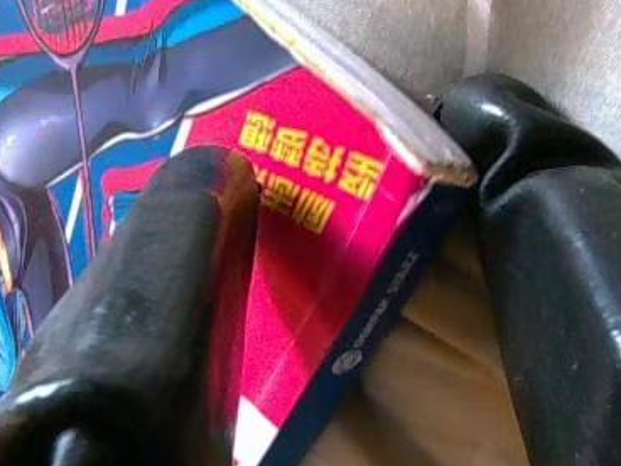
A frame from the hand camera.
Q1. Tell me the distance from the camera to point 606,227. Give it in cm. Roughly is fine. Leave out the unit.
A1. 6

Q2. Measure the straight-line distance from point 353,51 to point 567,29. Give it in cm. Roughly is fine. Leave out the unit.
A2. 3

Q3. Which object lies further away from the lens, point 353,51 or point 554,132?
A3. point 353,51

Q4. Can you tell how far point 567,29 is from the camera? Give it in cm. Roughly is fine. Leave out the unit.
A4. 8

Q5. I'm trying to tell which is farther from the camera, point 410,367 or point 32,238.
A5. point 32,238

Q6. Depth to point 78,149, please. Give it in cm. Roughly is fine. Leave out the unit.
A6. 15

